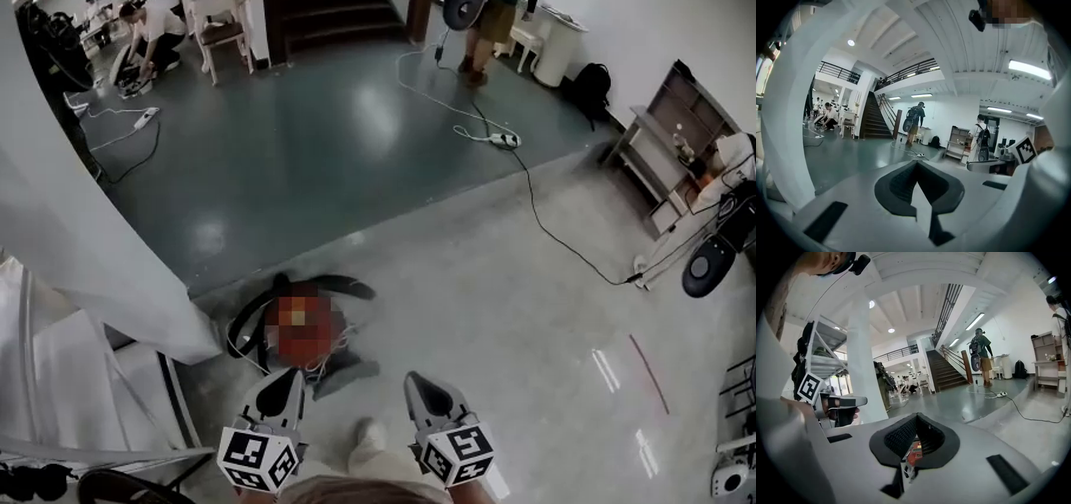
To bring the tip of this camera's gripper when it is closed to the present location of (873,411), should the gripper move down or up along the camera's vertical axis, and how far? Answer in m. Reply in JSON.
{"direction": "down", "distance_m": 0.314}

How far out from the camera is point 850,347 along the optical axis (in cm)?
64.2

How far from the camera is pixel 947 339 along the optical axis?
12.293 feet

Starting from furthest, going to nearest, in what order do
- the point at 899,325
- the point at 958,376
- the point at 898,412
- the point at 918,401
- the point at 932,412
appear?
the point at 899,325 > the point at 958,376 > the point at 918,401 > the point at 898,412 > the point at 932,412

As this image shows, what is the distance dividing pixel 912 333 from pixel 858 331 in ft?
22.104

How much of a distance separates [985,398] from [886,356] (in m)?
7.340

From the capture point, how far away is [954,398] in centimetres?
163.4

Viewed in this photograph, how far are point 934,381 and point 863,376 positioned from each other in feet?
7.139

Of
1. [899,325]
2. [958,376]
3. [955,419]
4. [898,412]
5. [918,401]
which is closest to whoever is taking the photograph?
[955,419]

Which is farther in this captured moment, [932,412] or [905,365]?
[905,365]

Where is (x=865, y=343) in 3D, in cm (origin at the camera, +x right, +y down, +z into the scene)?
(-63.5, -43.0, 74.9)

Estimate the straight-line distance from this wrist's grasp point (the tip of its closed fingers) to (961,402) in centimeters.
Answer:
156.9

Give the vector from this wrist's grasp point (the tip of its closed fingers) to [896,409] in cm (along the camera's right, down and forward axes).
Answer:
(-55.8, 79.1, 176.6)

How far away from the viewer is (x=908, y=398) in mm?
2655

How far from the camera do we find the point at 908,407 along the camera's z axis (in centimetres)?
181.5

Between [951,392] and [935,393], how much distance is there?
57.4cm

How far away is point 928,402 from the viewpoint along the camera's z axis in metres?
1.821

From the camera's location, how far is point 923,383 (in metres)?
2.507

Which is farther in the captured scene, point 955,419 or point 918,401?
point 918,401

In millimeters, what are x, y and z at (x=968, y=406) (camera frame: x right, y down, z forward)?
(885, 494, 1100)

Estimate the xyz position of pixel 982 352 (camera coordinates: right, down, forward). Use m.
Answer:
(1.639, -0.668, 1.471)

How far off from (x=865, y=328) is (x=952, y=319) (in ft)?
9.719

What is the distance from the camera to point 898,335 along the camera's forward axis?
20.730ft

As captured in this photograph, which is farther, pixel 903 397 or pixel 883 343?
pixel 883 343

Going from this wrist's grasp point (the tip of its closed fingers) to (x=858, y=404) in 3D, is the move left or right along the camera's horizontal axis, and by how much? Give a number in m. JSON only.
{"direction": "left", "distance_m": 0.142}

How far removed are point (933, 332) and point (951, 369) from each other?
5.257 m

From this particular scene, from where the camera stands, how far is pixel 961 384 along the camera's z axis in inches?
101.14
